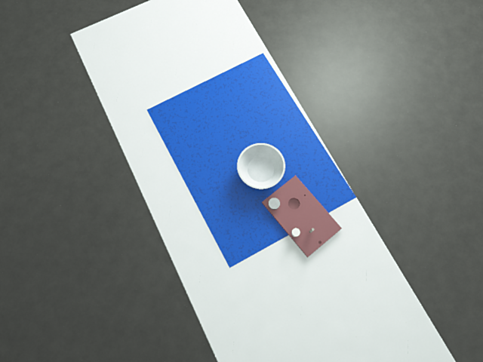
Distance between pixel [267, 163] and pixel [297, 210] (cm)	17.3
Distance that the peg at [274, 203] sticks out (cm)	1.2
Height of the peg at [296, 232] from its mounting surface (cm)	1.9
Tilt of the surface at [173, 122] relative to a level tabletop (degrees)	0
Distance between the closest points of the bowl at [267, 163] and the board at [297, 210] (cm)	2.7
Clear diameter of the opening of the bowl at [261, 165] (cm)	13.3
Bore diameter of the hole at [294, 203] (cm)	3.5
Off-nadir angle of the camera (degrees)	15
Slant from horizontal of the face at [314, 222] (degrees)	0
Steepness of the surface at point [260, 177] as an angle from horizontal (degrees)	1
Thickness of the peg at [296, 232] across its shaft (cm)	2.3
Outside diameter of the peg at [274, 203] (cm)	3.4
